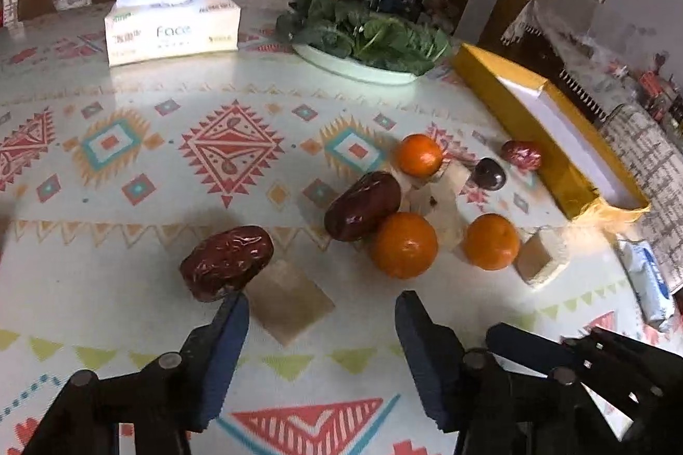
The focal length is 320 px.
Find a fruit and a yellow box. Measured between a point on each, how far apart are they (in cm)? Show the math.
Fruit: pixel (403, 249), depth ≈ 14.7 cm
Yellow box: pixel (574, 193), depth ≈ 23.7 cm
Offset in the image plane ≈ 20.7 cm
Depth offset = 23.7 − 14.7 = 9.0 cm
Total distance = √(offset in the image plane² + depth offset²) = √(20.7² + 9.0²) = 22.6 cm
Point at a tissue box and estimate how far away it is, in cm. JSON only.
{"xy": [204, 24], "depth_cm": 25.1}
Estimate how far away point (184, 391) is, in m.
0.063
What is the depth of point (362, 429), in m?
0.114
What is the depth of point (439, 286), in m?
0.170
